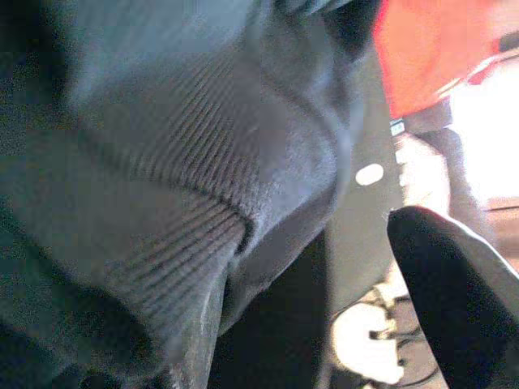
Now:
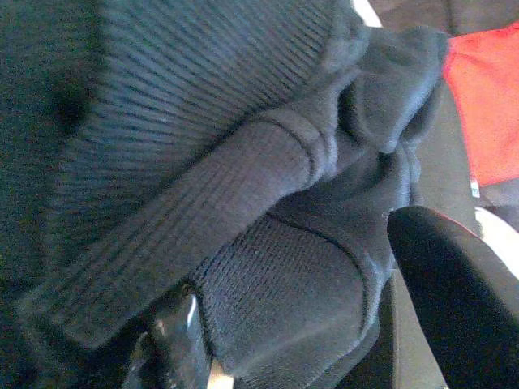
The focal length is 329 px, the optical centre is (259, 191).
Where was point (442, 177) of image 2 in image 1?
[365, 96]
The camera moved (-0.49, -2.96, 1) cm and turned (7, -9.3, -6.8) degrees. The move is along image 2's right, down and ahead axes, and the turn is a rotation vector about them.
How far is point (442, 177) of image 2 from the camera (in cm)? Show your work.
In image 1: (365, 96)
Lens distortion: small
With the camera's turn undone = (365, 96) rotated by (-7, 9.3, 6.8) degrees = (433, 150)
Parallax in y = 150 - 177 = -27 px
Pixels from centre = 150 - 191 = -41 px
Depth = (focal length * move down - pixels from centre * move ahead) / parallax = (329 * (-2.96) - (-41) * 1) / (-27) = (-973.84 - (-41)) / (-27) = -932.84 / (-27) = 34.5 cm
